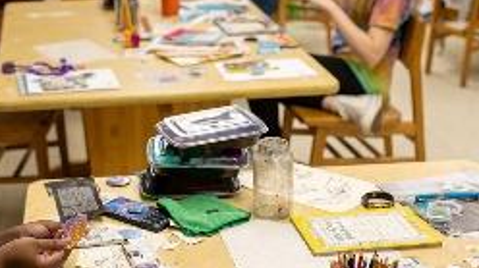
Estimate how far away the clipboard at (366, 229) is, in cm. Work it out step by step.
Edge pixels: (298, 233), (432, 226)
Physical size ≈ 27.6 cm
Size in the image = √((432 − 298)² + (233 − 226)²) = 134 px
Focal length ≈ 940 px
Distance = focal length × physical size / size in the image = 940 × 27.6 / 134 = 193.6 cm
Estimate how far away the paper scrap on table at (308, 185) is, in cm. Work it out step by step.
Edge pixels: (242, 171), (362, 198)
Physical size ≈ 27.8 cm
Size in the image = √((362 − 242)² + (198 − 171)²) = 123 px
Distance = focal length × physical size / size in the image = 940 × 27.8 / 123 = 212.5 cm
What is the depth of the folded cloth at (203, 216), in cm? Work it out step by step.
Edge pixels: (166, 215), (250, 215)
Physical size ≈ 17.9 cm
Size in the image = 250 − 166 = 84 px
Distance = focal length × physical size / size in the image = 940 × 17.9 / 84 = 200.3 cm
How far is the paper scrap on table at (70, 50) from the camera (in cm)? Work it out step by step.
Edge pixels: (37, 58), (111, 49)
Physical size ≈ 27.1 cm
Size in the image = √((111 − 37)² + (58 − 49)²) = 75 px
Distance = focal length × physical size / size in the image = 940 × 27.1 / 75 = 339.7 cm
